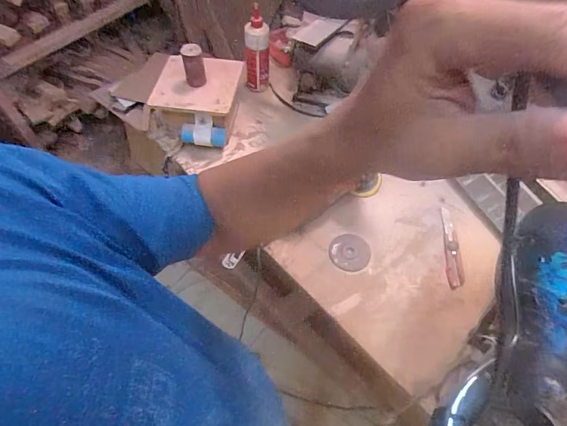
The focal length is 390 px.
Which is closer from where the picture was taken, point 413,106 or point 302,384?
point 413,106

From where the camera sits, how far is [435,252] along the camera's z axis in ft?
2.753

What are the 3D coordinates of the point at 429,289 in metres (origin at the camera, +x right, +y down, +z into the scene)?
(0.297, 0.156, 0.789)

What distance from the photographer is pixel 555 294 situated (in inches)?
17.67

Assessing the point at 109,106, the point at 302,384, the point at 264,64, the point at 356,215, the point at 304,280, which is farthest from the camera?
the point at 109,106

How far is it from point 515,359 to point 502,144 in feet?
1.256

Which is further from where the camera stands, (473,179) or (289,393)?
(289,393)

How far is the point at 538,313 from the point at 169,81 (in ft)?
2.879

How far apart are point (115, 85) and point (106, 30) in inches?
9.86

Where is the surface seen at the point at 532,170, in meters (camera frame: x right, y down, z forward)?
(0.082, -0.014, 0.128)

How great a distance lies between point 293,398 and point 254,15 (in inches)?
44.69

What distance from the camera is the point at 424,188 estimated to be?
0.932m

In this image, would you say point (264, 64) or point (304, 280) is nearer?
point (304, 280)

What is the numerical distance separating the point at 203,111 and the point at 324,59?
303mm

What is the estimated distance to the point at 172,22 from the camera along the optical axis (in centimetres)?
181.0

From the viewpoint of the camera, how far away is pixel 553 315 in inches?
17.02

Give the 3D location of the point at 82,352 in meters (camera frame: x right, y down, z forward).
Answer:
(-0.237, 0.164, 0.458)

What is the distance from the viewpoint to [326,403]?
120.5cm

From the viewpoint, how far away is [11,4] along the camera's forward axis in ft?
4.947

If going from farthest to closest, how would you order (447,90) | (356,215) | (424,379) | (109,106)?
(109,106), (356,215), (424,379), (447,90)

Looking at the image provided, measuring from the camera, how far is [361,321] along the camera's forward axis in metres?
0.758

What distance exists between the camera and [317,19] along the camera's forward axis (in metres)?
0.841

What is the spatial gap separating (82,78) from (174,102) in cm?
109.3
